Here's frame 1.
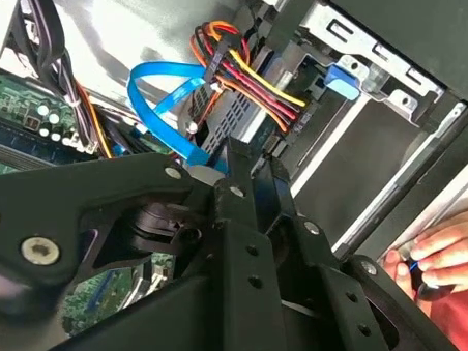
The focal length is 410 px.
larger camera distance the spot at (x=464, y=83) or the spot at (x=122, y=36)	the spot at (x=122, y=36)
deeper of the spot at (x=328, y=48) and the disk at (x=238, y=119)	the disk at (x=238, y=119)
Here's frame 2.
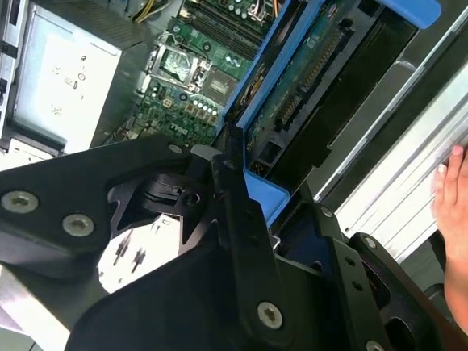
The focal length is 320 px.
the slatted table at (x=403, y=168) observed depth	0.50 meters
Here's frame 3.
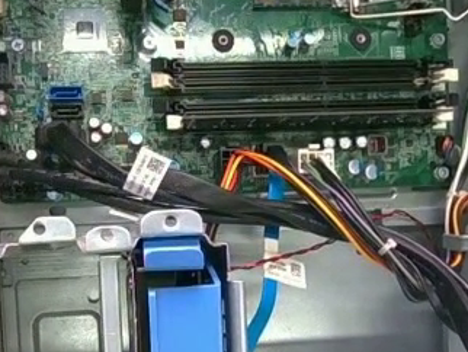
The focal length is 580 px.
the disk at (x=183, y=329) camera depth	0.16 meters
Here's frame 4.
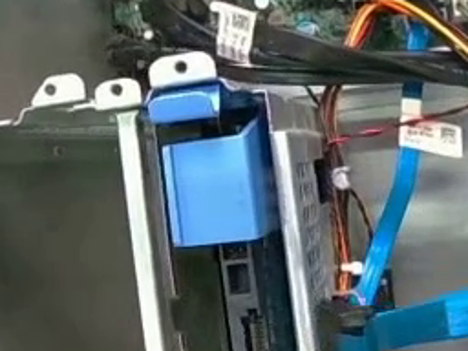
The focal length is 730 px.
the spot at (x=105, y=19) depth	0.33 meters
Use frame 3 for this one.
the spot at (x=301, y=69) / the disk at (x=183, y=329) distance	0.19 meters
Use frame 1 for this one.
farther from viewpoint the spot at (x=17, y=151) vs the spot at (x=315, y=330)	the spot at (x=17, y=151)
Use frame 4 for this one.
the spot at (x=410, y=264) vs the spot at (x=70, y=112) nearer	the spot at (x=70, y=112)
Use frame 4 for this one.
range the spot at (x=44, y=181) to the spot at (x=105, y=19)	0.10 meters
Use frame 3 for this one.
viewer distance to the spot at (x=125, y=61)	0.30 meters
